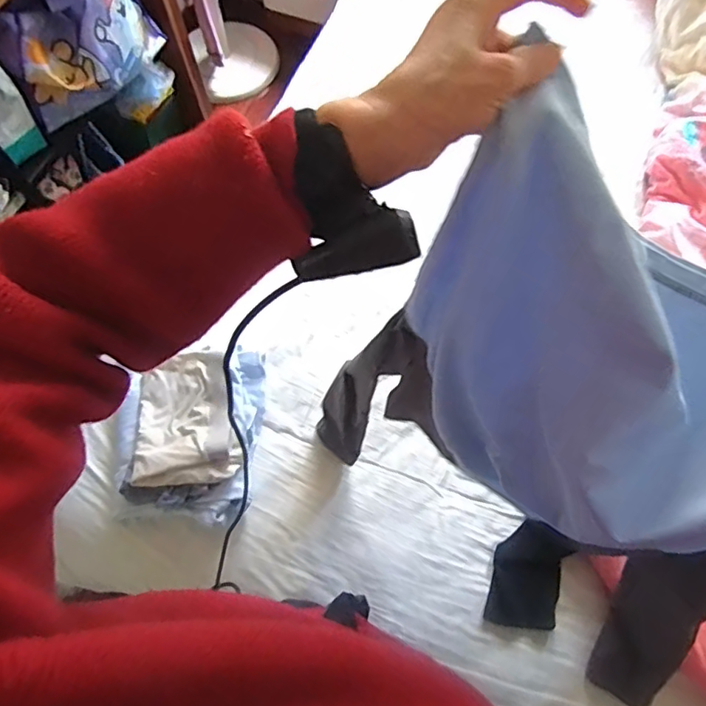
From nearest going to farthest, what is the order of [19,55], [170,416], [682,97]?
1. [170,416]
2. [682,97]
3. [19,55]

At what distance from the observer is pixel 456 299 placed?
0.44 m

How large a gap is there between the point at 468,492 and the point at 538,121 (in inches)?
25.95

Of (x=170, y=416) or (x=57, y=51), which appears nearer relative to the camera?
(x=170, y=416)

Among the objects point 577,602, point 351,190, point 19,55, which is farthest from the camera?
point 19,55

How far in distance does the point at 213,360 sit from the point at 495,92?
0.70 m

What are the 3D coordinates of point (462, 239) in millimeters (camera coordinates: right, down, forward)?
(79, -81, 395)

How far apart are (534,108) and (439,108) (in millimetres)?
68

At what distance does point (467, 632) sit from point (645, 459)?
1.653ft

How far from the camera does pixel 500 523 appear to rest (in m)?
0.84

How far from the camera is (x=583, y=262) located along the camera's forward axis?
1.179 feet

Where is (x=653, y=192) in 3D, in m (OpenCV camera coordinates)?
(0.588, -0.314, 1.064)

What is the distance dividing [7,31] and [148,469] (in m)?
1.08

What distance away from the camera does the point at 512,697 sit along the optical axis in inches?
29.23

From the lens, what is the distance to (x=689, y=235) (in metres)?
0.96

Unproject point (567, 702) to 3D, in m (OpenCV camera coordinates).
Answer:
(0.299, 0.487, 0.737)

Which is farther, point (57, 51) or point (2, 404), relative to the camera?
point (57, 51)

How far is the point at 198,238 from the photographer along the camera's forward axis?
29.5 centimetres

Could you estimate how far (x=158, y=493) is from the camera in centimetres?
82.9

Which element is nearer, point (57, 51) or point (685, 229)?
point (685, 229)

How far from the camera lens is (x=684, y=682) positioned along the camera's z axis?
68.5cm

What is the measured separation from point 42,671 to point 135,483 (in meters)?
0.67

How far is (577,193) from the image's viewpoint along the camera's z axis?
332mm
